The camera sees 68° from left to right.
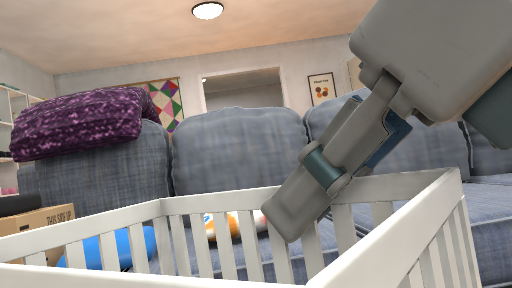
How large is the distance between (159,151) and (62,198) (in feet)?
1.223

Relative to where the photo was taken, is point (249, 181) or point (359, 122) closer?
point (359, 122)

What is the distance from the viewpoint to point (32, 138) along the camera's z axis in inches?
49.76

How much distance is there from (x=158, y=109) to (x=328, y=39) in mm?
2821

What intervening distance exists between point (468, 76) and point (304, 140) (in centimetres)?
140.5

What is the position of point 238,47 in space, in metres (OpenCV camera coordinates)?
(-0.264, -1.458, 5.712)

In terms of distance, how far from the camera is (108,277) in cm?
7.9

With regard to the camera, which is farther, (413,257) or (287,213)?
(287,213)

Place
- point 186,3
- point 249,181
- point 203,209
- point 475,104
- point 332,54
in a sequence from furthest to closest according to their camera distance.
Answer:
point 332,54
point 186,3
point 249,181
point 203,209
point 475,104

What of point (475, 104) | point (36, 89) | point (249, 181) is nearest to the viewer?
point (475, 104)

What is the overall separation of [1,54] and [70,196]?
12.889ft

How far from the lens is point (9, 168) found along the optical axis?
11.961ft

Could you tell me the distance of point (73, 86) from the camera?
5.593 m

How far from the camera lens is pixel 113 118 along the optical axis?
4.188 ft

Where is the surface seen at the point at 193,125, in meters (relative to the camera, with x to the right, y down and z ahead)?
(-0.252, -0.075, 1.523)

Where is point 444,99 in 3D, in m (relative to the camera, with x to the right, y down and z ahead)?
(0.067, -0.016, 0.134)

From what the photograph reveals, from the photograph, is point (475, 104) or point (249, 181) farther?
point (249, 181)

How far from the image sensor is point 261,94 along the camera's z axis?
346.50 inches

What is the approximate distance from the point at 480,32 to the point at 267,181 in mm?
1284

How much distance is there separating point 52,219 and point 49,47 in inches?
165.28

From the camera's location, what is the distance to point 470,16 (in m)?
0.128

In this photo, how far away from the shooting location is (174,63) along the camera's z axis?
5.707m

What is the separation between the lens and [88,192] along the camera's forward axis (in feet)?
4.351
